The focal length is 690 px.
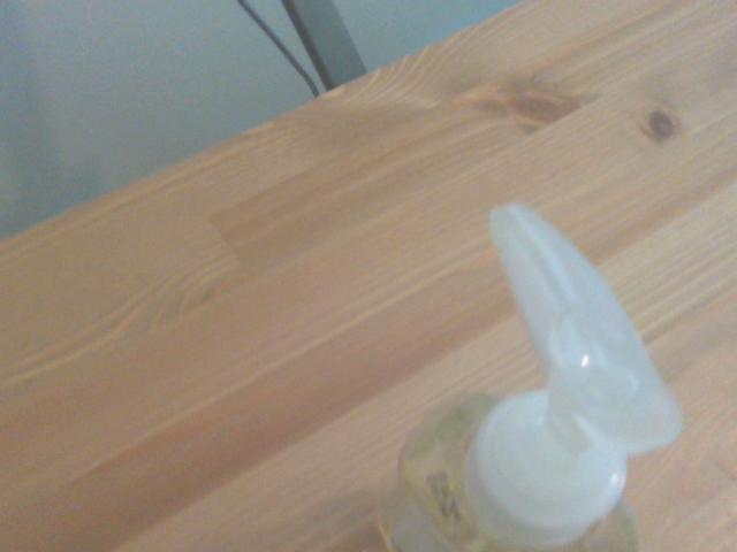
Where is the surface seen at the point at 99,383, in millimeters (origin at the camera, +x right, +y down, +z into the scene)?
(-112, 42, 295)

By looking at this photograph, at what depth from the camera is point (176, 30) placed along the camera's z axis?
66.4 centimetres

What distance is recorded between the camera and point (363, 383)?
293 mm

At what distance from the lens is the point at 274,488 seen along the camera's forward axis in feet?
0.890

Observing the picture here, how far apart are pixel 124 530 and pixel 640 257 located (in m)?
0.248

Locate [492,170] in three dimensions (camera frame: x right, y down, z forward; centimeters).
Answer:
(6.4, -5.7, 35.1)

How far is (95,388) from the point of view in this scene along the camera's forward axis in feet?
0.965

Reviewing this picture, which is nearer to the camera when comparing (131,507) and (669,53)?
(131,507)

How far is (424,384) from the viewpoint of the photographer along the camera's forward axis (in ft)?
0.959

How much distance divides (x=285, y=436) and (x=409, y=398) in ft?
0.174

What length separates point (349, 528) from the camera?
0.264 meters

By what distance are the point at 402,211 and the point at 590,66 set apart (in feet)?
0.476

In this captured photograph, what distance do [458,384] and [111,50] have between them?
0.518 metres

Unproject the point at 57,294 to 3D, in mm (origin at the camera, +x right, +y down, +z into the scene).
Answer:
(-139, 5, 317)

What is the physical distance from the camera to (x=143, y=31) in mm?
648

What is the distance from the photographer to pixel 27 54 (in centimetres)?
60.6

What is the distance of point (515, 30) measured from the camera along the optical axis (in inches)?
15.99

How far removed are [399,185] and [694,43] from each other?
19.7 centimetres

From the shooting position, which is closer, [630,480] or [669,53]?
[630,480]

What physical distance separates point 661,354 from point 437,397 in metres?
0.097
